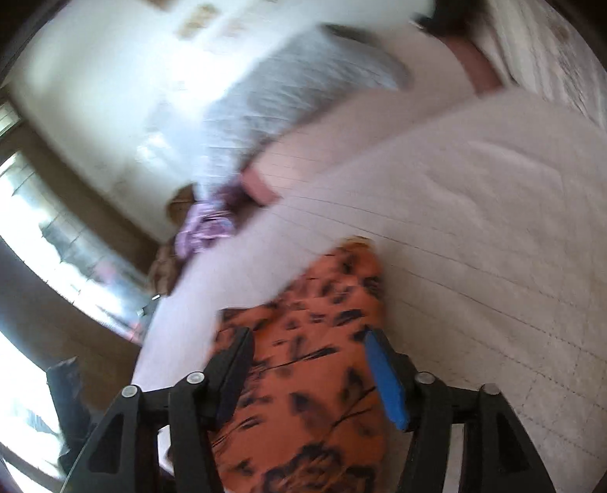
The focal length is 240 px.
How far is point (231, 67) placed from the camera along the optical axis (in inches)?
25.97

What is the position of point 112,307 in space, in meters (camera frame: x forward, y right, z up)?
(0.891, -0.971, -0.279)

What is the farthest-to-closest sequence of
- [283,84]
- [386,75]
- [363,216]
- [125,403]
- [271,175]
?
[271,175] > [283,84] > [386,75] > [363,216] > [125,403]

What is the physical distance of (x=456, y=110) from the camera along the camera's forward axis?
1.305 feet

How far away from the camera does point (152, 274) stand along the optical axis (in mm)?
814

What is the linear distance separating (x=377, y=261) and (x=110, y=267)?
130.2 centimetres

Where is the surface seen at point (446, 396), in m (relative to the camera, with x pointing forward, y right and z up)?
(0.056, 0.047, -0.048)

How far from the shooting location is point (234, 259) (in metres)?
0.565

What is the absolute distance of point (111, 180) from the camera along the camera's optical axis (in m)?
1.040

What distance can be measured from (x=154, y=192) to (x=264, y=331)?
119.7cm

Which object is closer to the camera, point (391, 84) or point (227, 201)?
point (391, 84)

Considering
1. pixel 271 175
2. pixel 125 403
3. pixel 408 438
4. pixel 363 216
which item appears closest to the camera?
pixel 125 403

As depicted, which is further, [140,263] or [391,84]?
[140,263]

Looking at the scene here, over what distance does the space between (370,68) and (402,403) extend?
55.5 centimetres

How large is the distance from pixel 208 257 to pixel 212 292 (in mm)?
223

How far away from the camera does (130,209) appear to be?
3.745ft

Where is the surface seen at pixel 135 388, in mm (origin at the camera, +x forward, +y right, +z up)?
(58, -61, -49)

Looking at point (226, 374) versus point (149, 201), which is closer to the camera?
point (226, 374)

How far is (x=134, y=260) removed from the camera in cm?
109.2

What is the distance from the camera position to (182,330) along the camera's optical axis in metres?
0.503

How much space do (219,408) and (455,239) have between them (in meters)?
0.259

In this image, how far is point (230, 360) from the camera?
84mm

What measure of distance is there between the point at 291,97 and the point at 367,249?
39.1 cm
